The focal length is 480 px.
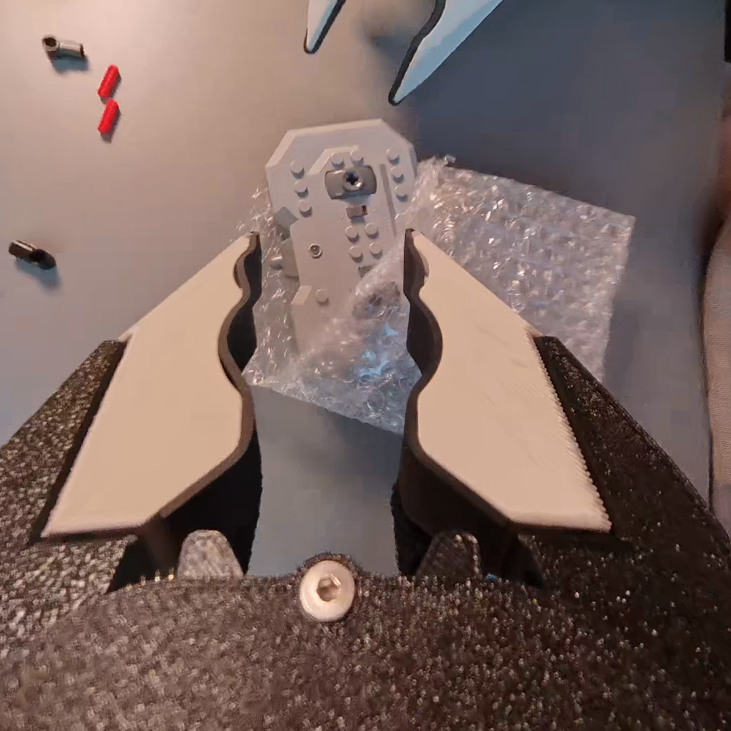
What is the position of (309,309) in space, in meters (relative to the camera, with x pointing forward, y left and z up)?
(0.183, 0.023, 0.023)

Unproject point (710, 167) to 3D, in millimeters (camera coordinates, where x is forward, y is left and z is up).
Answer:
(284, -208, 123)

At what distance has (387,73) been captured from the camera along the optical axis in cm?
23.2

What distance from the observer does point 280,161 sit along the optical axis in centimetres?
17.8

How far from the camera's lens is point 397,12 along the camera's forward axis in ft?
0.769

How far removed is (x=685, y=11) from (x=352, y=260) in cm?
30.2

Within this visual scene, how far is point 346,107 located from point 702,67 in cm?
23.9

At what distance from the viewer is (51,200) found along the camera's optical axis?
0.624ft

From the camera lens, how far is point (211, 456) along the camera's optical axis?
0.239ft

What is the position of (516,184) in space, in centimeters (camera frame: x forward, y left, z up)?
(19.4, -6.2, 7.8)

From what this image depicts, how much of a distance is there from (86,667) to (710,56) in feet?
1.357

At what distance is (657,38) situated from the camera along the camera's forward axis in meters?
0.279

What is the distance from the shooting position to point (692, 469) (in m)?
0.269

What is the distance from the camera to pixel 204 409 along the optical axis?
80 mm

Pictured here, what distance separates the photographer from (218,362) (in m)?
0.088
